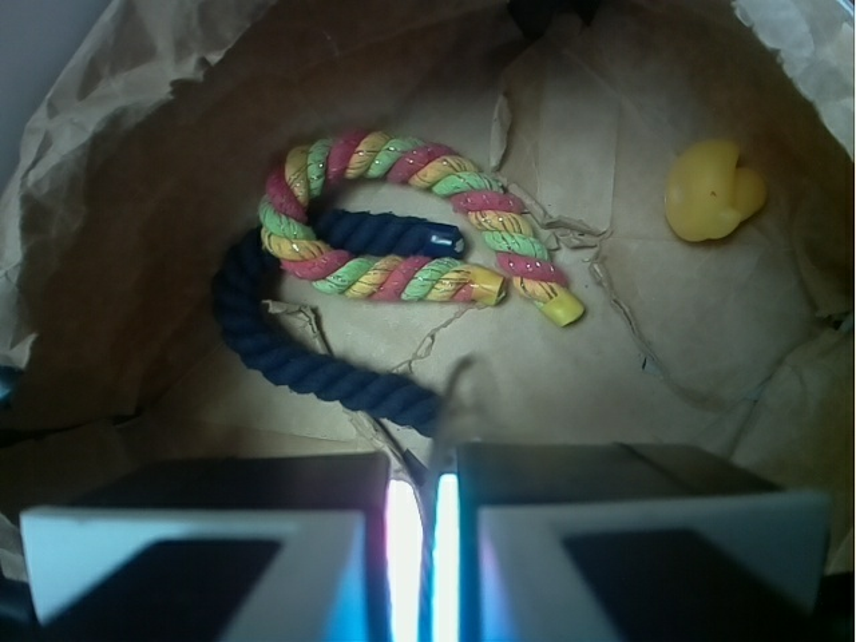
1. Check whether the yellow rubber duck measures more than 0.54 inches from side to side.
A. Yes
B. No
A
2. Where along the depth axis is the keys, counting from the camera?
A. 28 inches
B. 7 inches
C. 4 inches
D. 14 inches
B
3. Give me the depth of the yellow rubber duck.
A. 20 inches
B. 10 inches
C. 38 inches
D. 6 inches
D
4. Distance between the yellow rubber duck located at (714, 190) and the keys located at (459, 391) please
A. 5 inches
B. 2 inches
A
